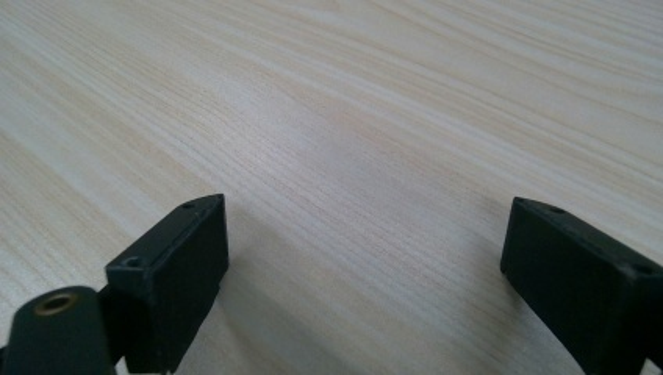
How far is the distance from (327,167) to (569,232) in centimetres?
7.3

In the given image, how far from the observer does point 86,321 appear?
4.7 centimetres

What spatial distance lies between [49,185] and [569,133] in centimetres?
18.8

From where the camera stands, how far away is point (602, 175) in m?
0.117

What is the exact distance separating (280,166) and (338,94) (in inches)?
1.56

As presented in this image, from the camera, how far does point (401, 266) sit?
103 mm

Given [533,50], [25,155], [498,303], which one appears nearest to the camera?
[498,303]

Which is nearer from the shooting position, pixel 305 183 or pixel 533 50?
pixel 305 183

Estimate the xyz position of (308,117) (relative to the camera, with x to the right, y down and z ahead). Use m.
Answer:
(-0.008, -0.027, 0.131)

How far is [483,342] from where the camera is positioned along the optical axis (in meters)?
0.093

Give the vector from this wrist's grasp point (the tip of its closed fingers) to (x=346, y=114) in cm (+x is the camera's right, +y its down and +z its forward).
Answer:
(-0.3, -3.4, 1.9)

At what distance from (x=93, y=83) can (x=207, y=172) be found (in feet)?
0.229

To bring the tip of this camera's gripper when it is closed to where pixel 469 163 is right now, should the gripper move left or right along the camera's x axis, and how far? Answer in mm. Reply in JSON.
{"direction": "right", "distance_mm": 40}

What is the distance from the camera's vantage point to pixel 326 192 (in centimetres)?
11.5

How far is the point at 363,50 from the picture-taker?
0.148m

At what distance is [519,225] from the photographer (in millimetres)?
82

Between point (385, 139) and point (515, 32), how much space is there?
0.088 m

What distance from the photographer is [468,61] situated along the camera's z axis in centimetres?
14.5

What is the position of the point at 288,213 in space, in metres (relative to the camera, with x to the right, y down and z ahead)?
(-0.014, 0.009, 0.112)

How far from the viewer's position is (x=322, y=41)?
0.151 m

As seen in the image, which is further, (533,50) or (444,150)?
(533,50)

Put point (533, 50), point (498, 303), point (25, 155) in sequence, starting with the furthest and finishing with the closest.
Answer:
point (533, 50)
point (25, 155)
point (498, 303)

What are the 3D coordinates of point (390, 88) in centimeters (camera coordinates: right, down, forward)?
(2.4, -4.0, 13.8)

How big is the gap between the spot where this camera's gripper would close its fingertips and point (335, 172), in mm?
15

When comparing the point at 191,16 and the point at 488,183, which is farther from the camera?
the point at 191,16

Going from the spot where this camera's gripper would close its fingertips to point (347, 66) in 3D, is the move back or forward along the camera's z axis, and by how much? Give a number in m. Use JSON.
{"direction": "forward", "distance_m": 0.031}

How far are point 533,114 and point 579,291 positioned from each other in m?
0.086
